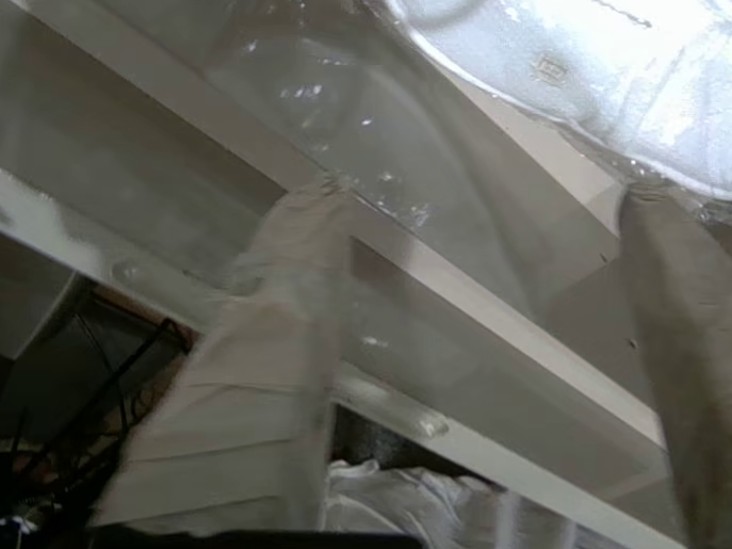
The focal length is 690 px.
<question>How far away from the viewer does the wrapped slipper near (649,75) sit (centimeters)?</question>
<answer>approximately 31.4 cm</answer>
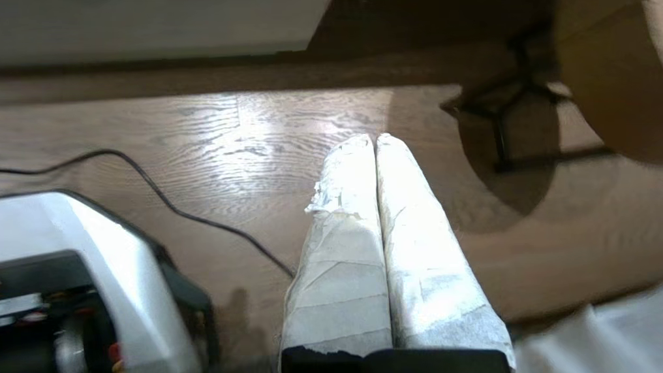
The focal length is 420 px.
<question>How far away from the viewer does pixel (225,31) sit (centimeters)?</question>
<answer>approximately 74.9 cm</answer>
